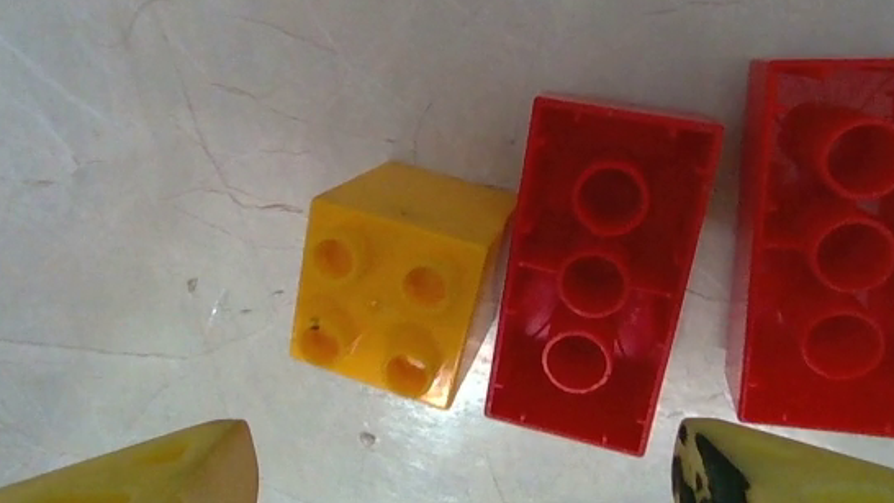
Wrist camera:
[request] Pushing the red brick located at (600, 274) from its left side in the image, would it travel toward the edge or the middle of the photo?
[reply] The edge.
[request] In the camera image, which one lacks the other on its right side: the yellow brick located at (400, 282) or the red brick located at (600, 274)?
[reply] The red brick.
